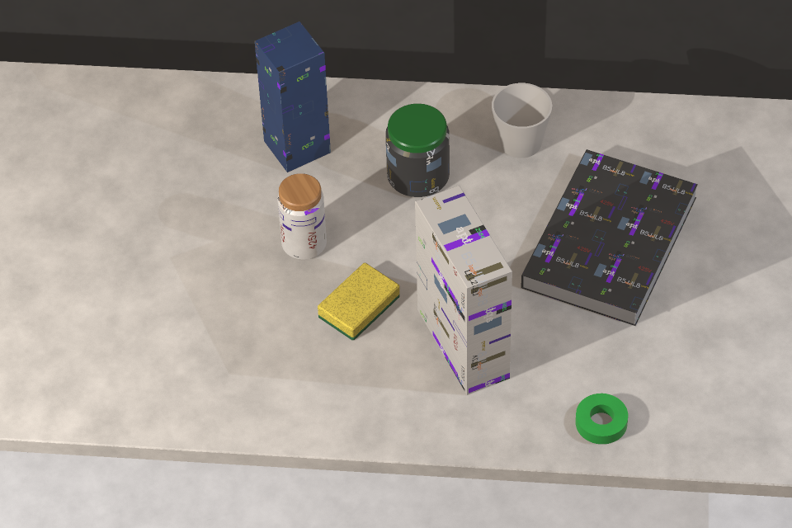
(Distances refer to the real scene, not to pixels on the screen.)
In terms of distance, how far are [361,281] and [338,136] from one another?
0.291 metres

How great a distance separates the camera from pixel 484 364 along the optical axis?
3.359 meters

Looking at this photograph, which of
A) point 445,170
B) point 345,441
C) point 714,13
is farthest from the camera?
point 714,13

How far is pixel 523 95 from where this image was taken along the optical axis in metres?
3.644

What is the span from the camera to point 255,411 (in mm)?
3388

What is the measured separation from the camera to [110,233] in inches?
141.02

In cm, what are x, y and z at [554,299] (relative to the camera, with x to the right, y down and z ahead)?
(21.9, 4.8, 349.2)

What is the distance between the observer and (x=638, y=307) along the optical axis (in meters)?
3.444

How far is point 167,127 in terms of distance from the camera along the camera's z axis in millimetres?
3702

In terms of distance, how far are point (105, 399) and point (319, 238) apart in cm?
37.6

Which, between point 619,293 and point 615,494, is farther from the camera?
point 615,494

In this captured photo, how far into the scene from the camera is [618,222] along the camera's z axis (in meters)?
3.536

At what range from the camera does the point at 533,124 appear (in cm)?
367.3

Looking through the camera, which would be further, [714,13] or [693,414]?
[714,13]

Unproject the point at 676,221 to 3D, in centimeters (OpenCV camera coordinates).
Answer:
(39.0, -5.9, 353.5)

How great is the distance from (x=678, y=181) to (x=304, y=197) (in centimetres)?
53.9

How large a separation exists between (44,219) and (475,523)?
0.879 m
